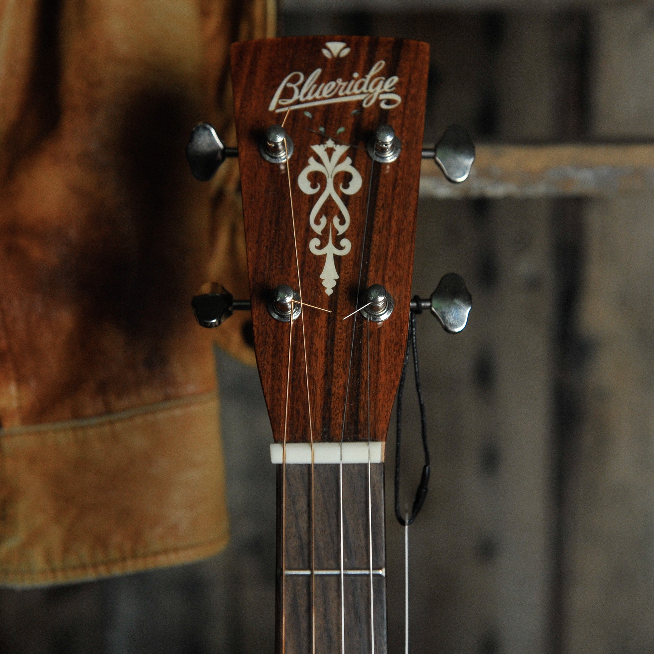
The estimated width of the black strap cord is 0.9 centimeters.
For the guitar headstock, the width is 4.9 centimeters.
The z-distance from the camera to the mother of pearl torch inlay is 26.4 centimeters.
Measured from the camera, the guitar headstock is 26.4 centimeters away.
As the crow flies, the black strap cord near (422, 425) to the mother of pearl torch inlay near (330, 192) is 7.8 centimeters.
